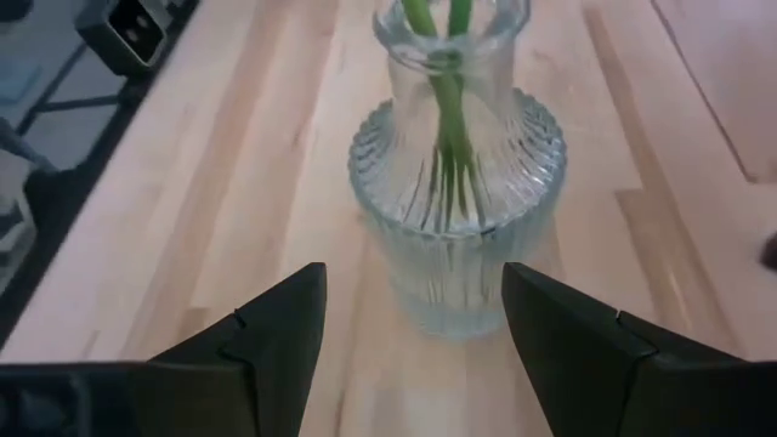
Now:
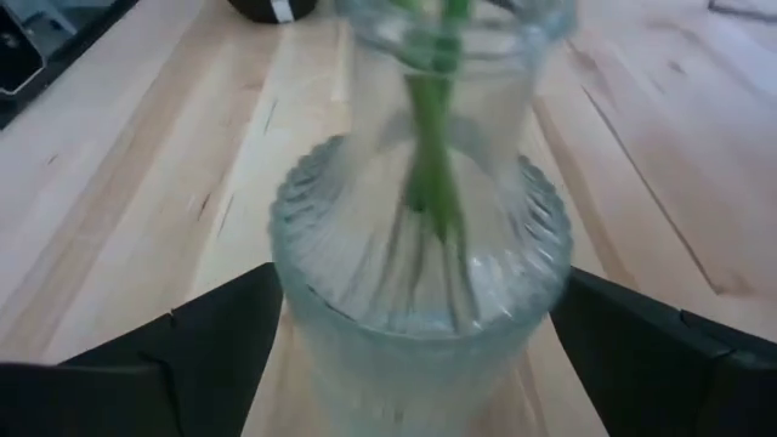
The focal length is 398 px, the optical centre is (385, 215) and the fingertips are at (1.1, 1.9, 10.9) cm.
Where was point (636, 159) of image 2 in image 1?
[692, 62]
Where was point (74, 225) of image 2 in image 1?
[209, 161]
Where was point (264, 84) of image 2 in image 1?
[334, 30]
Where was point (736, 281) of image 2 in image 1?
[771, 169]
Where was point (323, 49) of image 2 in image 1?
out of view
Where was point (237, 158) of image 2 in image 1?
[318, 98]
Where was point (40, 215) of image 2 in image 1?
[186, 156]
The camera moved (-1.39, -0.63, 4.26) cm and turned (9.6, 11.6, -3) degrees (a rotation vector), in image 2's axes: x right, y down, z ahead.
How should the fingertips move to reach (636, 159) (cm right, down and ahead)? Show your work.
Match in image 1: (692, 62)
Lens distortion: small
Without the rotation = (692, 62) rotated by (-9.6, -11.6, 3) degrees = (575, 159)
Parallax in x = 575 − 636 = -61 px
Pixels from centre = 575 − 385 = 190 px
Depth = (focal length × move right − pixels from centre × move ahead) / parallax = (398 × (-1.39) − 190 × 4.26) / (-61) = (-553.22 − 809.4) / (-61) = -1362.62 / (-61) = 22.3 cm
Right of the camera = (x − centre x) × depth / focal length = (636 − 385) × 22.3 / 398 = 14.1 cm
Down from the camera = (y − centre y) × depth / focal length = (159 − 215) × 22.3 / 398 = -3.1 cm
Offset = (right, down, depth) − fingertips = (14.1, -3.1, 22.3) − (1.1, 1.9, 10.9) = (13.0, -5.0, 11.4) cm
Between the fingers? no
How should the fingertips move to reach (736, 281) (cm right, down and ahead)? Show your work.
Match in image 1: (771, 169)
Lens distortion: small
Without the rotation = (771, 169) rotated by (-9.6, -11.6, 3) degrees = (638, 253)
Parallax in x = 638 − 736 = -98 px
Pixels from centre = 638 − 385 = 253 px
Depth = (focal length × move right − pixels from centre × move ahead) / parallax = (398 × (-1.39) − 253 × 4.26) / (-98) = (-553.22 − 1077.78) / (-98) = -1631 / (-98) = 16.6 cm
Right of the camera ≈ 14.9 cm
Down from the camera ≈ 2.8 cm
Offset = (right, down, depth) − fingertips = (14.9, 2.8, 16.6) − (1.1, 1.9, 10.9) = (13.8, 0.9, 5.7) cm
Between the fingers? no
